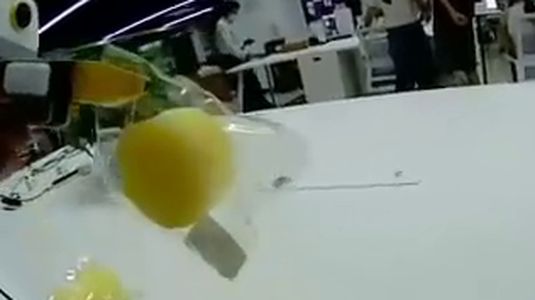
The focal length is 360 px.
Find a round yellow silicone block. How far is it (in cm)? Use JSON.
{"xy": [175, 156], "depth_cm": 21.0}
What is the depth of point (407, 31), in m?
2.376
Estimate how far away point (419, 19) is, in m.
2.314
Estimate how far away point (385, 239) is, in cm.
41.5
